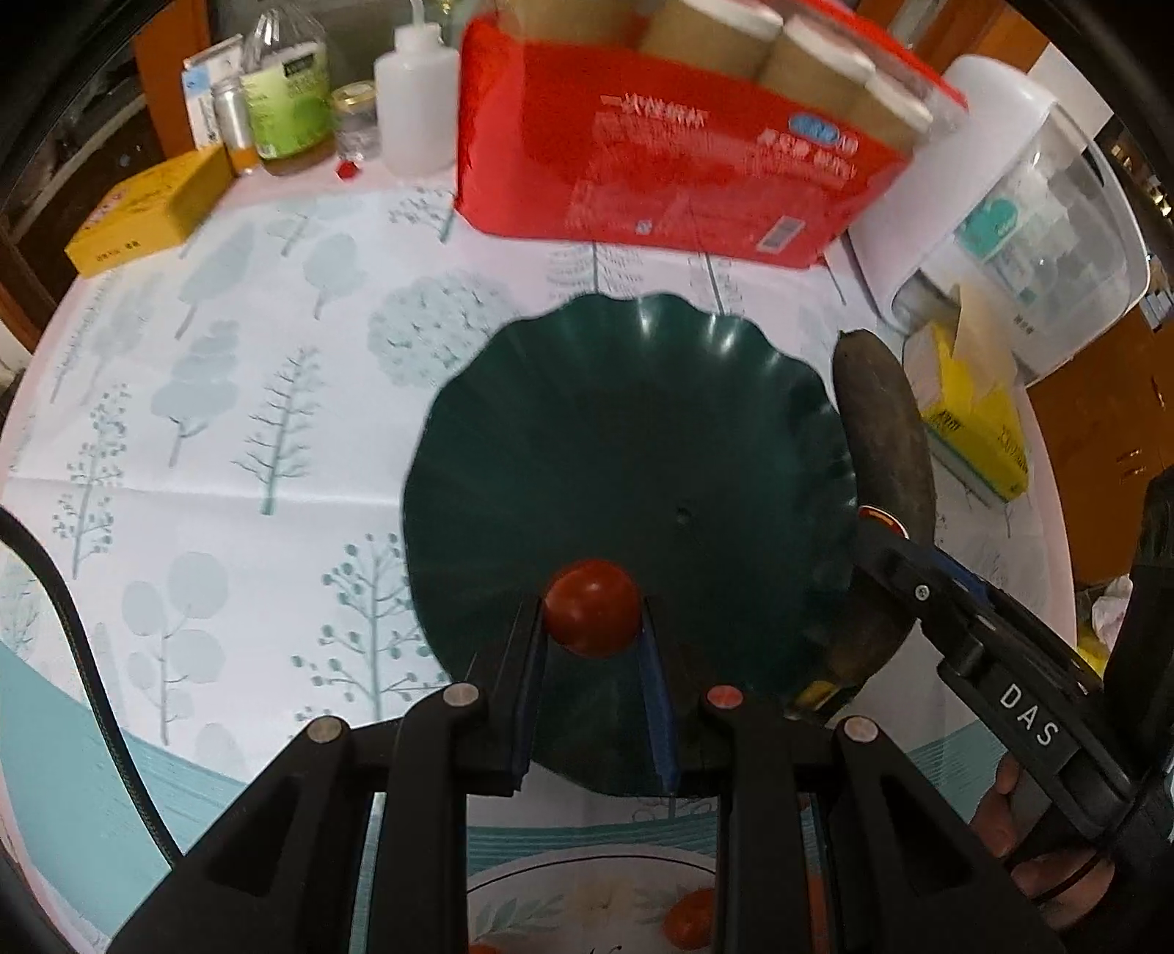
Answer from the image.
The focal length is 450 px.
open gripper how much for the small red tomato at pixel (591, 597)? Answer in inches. About 0.9 in
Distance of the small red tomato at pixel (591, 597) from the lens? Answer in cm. About 10.3 cm
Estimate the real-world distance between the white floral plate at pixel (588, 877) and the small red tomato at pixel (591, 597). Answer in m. About 0.155 m
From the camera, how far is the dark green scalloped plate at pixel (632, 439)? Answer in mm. About 214 mm
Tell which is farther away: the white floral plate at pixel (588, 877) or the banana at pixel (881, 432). The white floral plate
